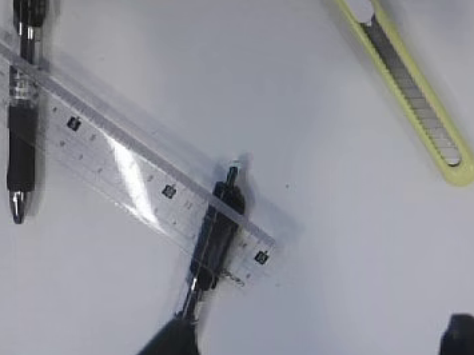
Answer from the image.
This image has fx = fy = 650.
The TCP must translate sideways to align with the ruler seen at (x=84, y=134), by 3.8 inches to the left.
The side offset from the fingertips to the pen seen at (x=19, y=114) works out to 4.9 inches to the left.
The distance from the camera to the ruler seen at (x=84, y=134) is 11.2 inches.
